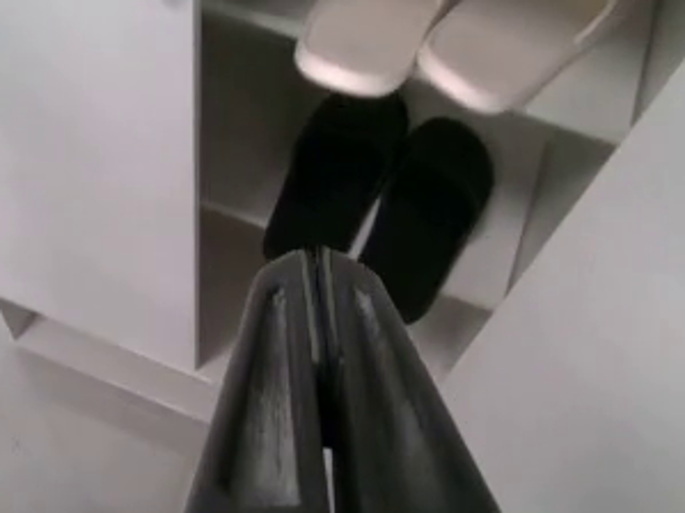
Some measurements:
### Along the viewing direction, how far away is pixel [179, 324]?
80.4 centimetres

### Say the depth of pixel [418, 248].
69.7 centimetres

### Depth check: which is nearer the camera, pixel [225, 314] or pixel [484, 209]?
pixel [484, 209]

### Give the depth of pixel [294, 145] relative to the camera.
77.2 centimetres

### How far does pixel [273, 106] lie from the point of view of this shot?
79.4 centimetres

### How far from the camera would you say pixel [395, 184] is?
73.3 centimetres

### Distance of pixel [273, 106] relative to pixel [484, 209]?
24.6 centimetres

